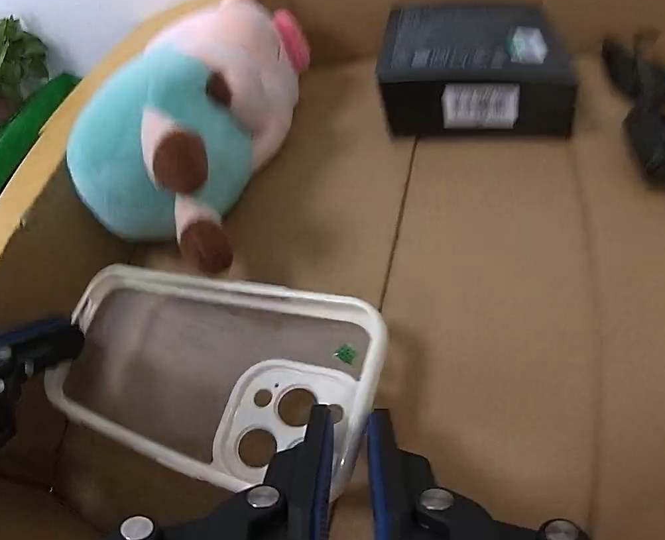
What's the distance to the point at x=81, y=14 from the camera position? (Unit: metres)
approximately 0.747 metres
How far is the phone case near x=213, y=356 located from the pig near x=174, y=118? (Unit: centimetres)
approximately 9.9 centimetres
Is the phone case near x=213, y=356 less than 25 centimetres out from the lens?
yes
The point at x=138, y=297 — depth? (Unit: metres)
approximately 0.178 metres
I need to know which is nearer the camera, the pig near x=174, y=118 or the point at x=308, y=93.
the pig near x=174, y=118
